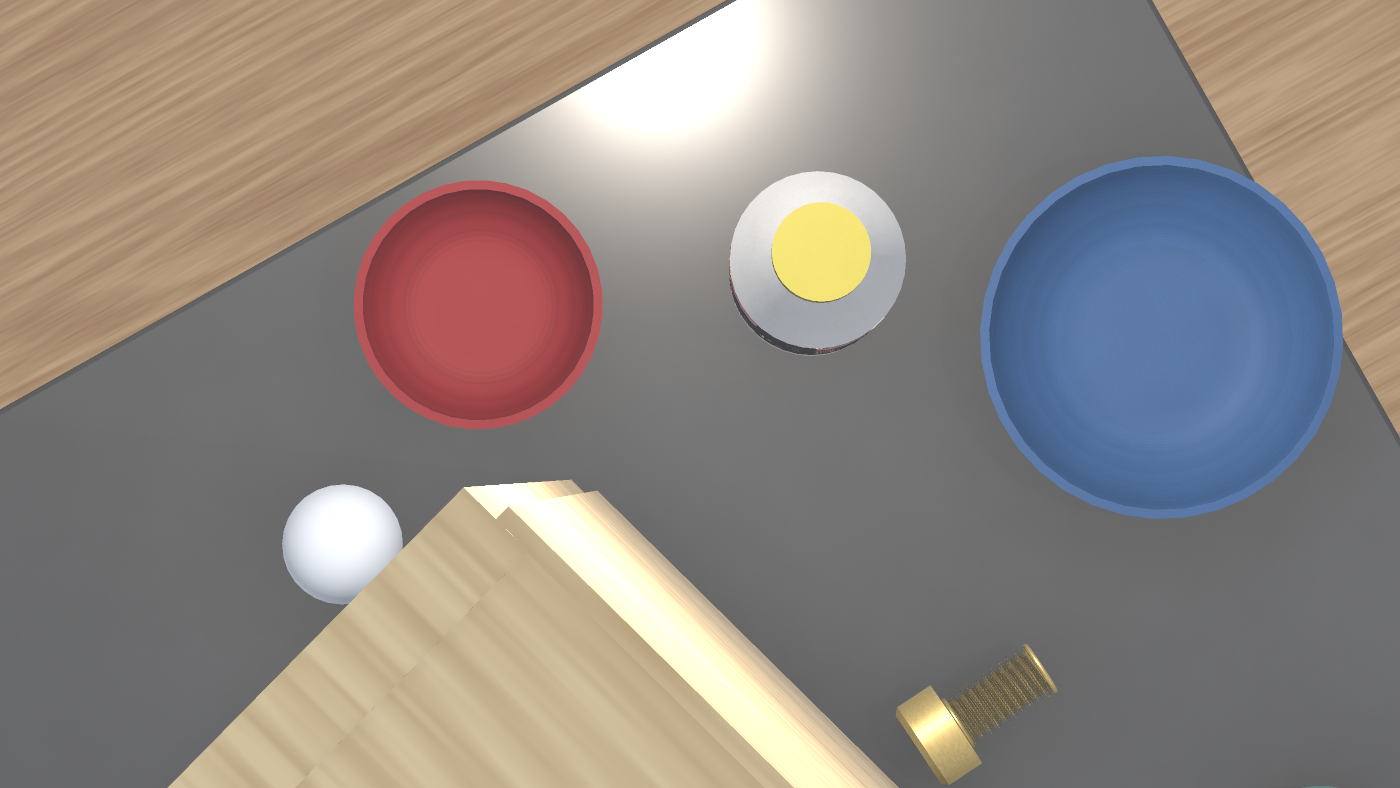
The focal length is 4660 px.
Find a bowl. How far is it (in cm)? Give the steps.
Pixel: (478, 304)
Endpoints: (354, 304), (602, 304)
Apparent size = 602 - 354 = 248 px
Actual size ≈ 8.2 cm
Distance = focal length × actual size / apparent size = 4660 × 8.2 / 248 = 154.1 cm
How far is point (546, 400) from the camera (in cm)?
154.1
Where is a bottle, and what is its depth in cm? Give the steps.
Pixel: (816, 263)
Endpoints: (749, 327), (879, 197)
Apparent size = √((879 - 749)² + (327 - 197)²) = 184 px
Actual size ≈ 5.7 cm
Distance = focal length × actual size / apparent size = 4660 × 5.7 / 184 = 144.4 cm
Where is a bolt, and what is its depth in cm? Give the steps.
Pixel: (970, 714)
Endpoints: (918, 749), (1042, 666)
Apparent size = √((1042 - 918)² + (749 - 666)²) = 149 px
Actual size ≈ 5.0 cm
Distance = focal length × actual size / apparent size = 4660 × 5.0 / 149 = 156.4 cm
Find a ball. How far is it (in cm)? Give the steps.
Pixel: (340, 541)
Endpoints: (295, 581), (379, 497)
Apparent size = √((379 - 295)² + (581 - 497)²) = 119 px
Actual size ≈ 3.9 cm
Distance = focal length × actual size / apparent size = 4660 × 3.9 / 119 = 152.7 cm
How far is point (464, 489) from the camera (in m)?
0.903
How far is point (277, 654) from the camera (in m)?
1.564
